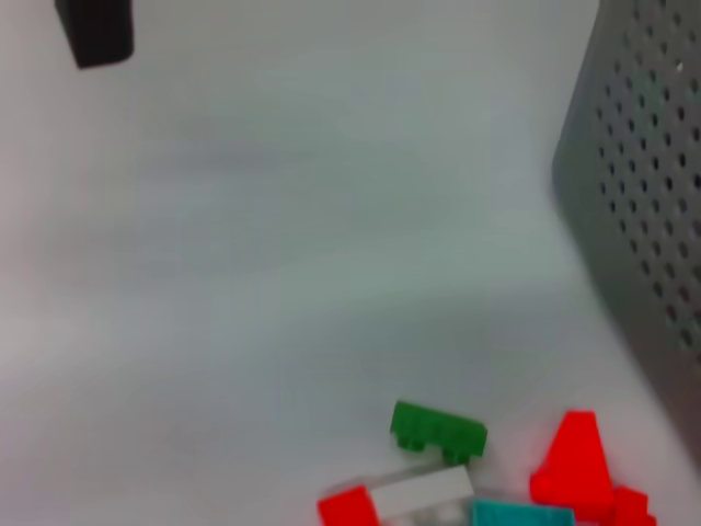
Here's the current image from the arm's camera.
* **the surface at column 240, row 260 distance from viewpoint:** 28 cm
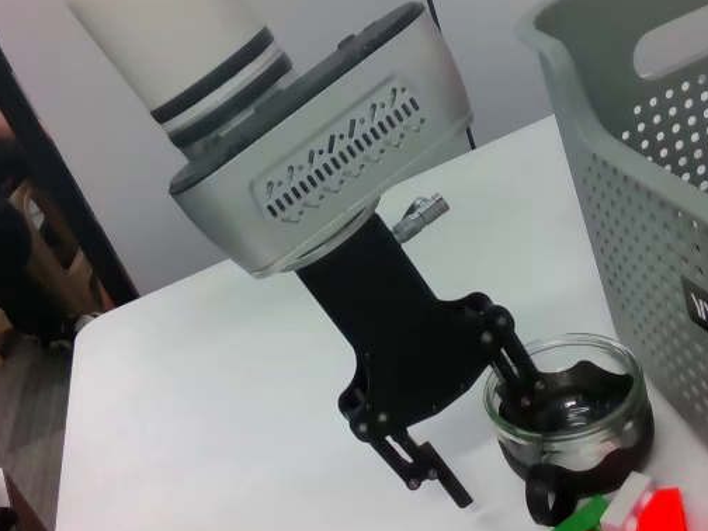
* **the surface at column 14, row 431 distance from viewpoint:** 220 cm
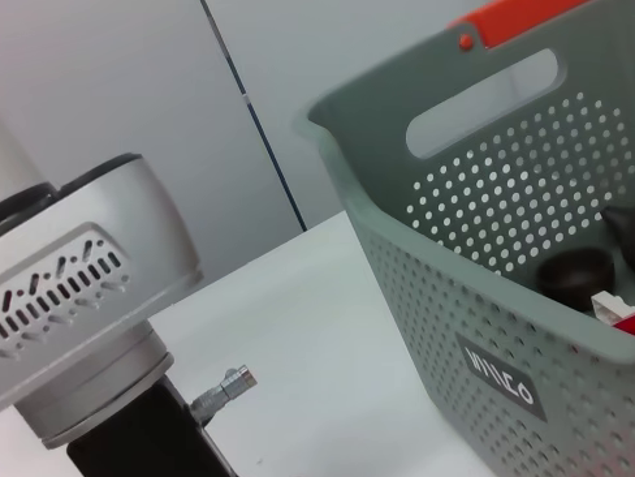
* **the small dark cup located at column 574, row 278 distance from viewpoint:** 50 cm
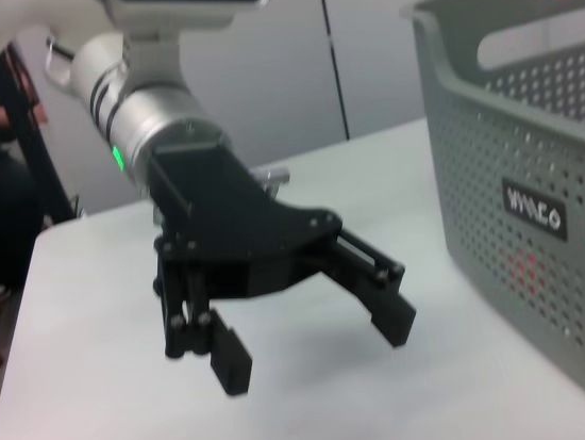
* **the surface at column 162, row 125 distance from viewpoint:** 38 cm
